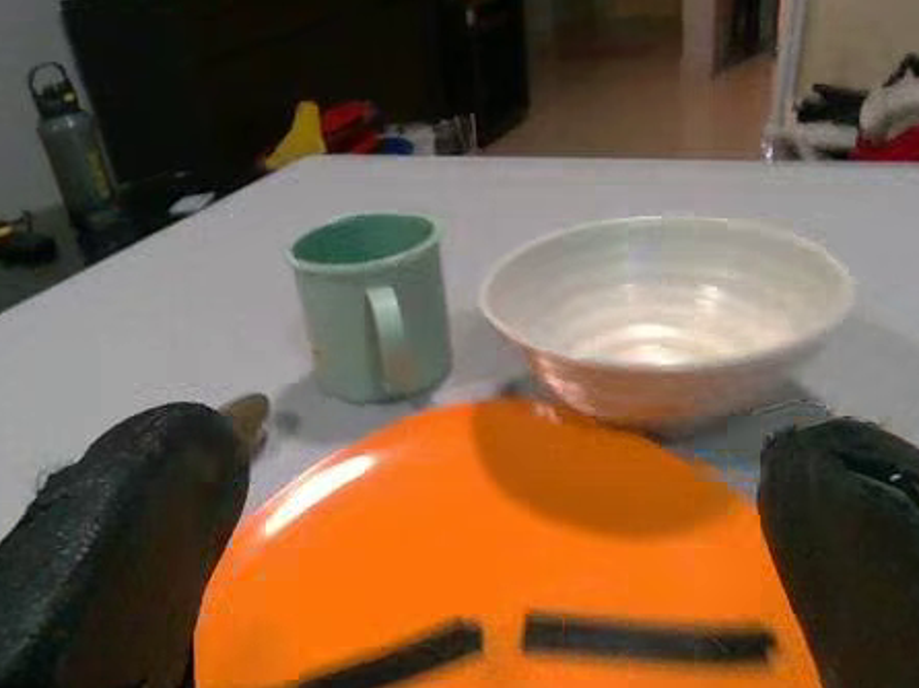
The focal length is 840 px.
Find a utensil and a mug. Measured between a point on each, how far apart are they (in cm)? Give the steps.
Utensil: pixel (652, 322), depth ≈ 43.3 cm
Mug: pixel (363, 268), depth ≈ 39.6 cm
Offset in the image plane ≈ 14.7 cm
Depth offset = 43.3 - 39.6 = 3.7 cm
Total distance = √(offset in the image plane² + depth offset²) = √(14.7² + 3.7²) = 15.2 cm
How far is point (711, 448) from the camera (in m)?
0.375
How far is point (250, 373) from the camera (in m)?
0.492
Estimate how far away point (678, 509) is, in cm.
32.9
